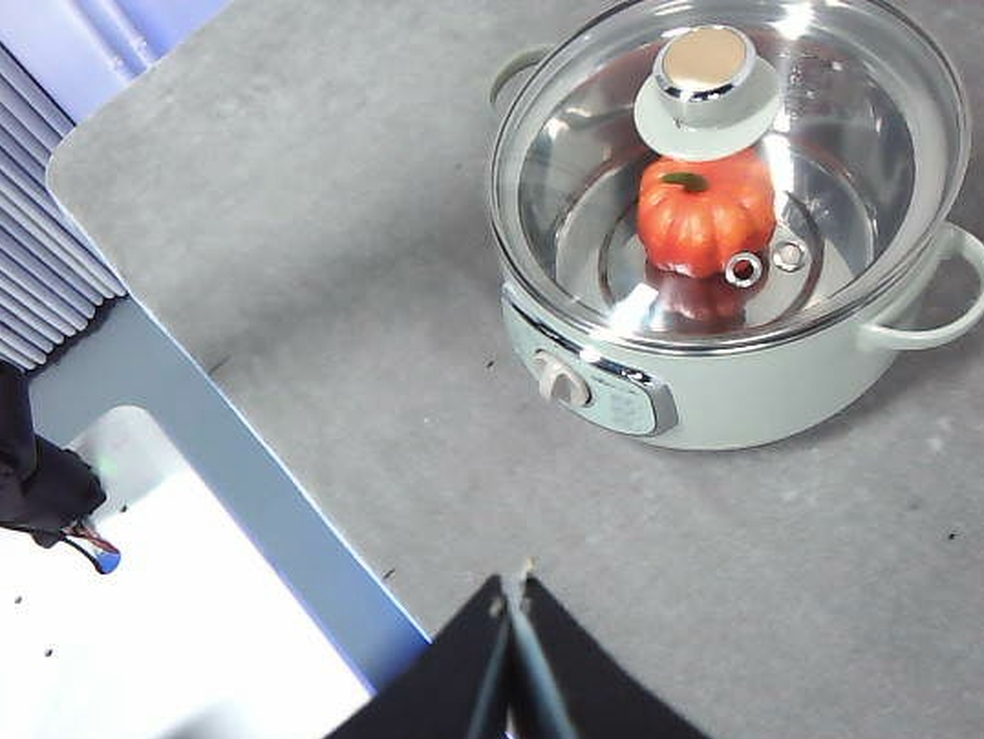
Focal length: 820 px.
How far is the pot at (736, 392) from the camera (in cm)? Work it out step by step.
Actual size ≈ 22.4 cm
Edge pixels: (499, 251), (962, 185)
Size in the image = √((962 − 499)² + (251 − 185)²) = 468 px
Distance = focal length × actual size ÷ size in the image = 820 × 22.4 ÷ 468 = 39.2 cm
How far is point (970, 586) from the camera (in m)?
0.449
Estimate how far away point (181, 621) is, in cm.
53.5
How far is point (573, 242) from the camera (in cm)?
53.7
